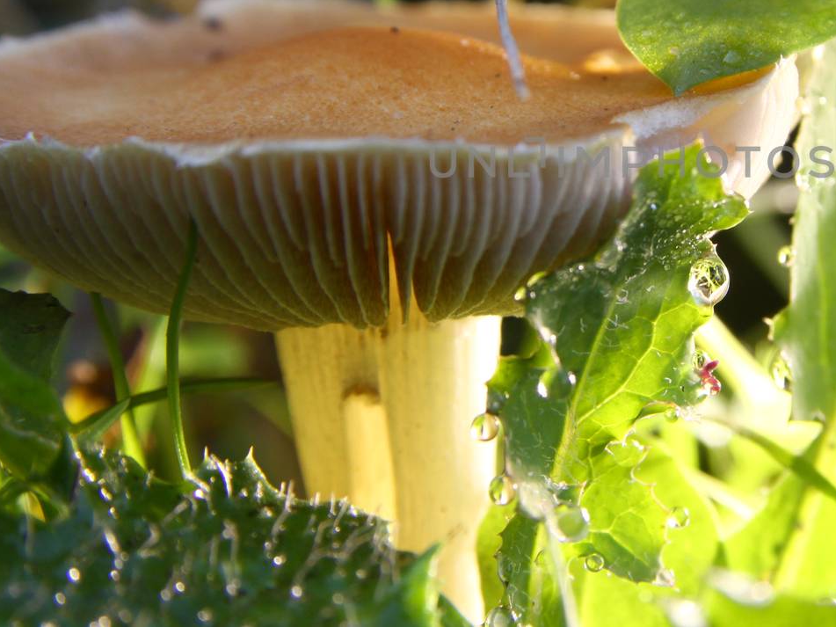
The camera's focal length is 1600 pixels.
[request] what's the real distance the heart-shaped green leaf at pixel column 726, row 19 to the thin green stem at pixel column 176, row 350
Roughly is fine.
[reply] 4 centimetres
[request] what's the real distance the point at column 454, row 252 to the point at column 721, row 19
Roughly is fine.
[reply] 2 centimetres
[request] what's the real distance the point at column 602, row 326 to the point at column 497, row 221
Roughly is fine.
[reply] 1 centimetre
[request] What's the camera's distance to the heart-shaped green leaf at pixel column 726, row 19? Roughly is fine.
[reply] 9 centimetres
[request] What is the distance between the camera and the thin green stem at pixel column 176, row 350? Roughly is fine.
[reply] 10 centimetres
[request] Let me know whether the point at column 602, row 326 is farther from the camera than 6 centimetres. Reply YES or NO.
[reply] YES
